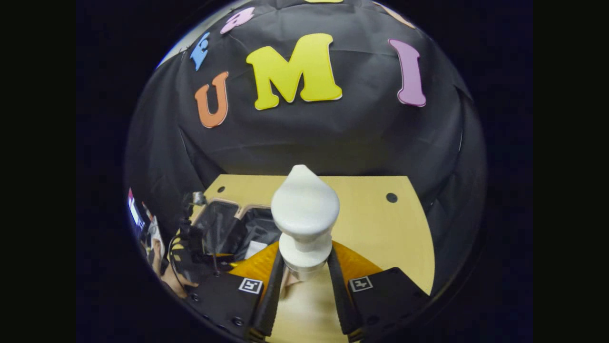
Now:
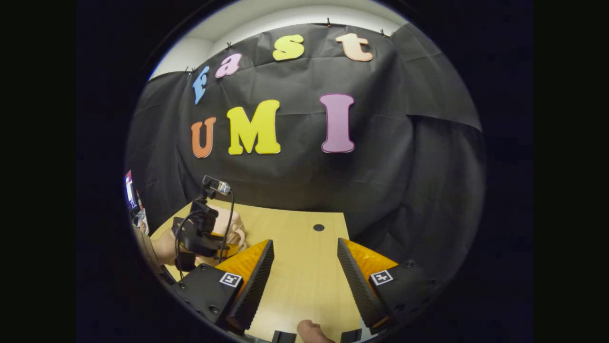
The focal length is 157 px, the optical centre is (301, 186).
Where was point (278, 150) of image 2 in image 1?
[338, 95]
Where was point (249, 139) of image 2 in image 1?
[288, 84]
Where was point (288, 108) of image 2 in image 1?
[344, 44]
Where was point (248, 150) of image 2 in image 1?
[289, 99]
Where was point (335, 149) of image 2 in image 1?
[411, 101]
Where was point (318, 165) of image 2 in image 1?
[393, 116]
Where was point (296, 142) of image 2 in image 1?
[364, 86]
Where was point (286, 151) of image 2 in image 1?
[348, 98]
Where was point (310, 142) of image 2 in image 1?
[384, 87]
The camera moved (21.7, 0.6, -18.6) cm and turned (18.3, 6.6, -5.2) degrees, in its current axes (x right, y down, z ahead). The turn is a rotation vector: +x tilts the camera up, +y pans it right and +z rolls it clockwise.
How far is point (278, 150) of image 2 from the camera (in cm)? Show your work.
In image 1: (338, 95)
Lens distortion: too large to triangulate
Depth ≈ 75.7 cm
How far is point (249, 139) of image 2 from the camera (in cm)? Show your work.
In image 1: (288, 84)
Lens distortion: too large to triangulate
Depth ≈ 77.3 cm
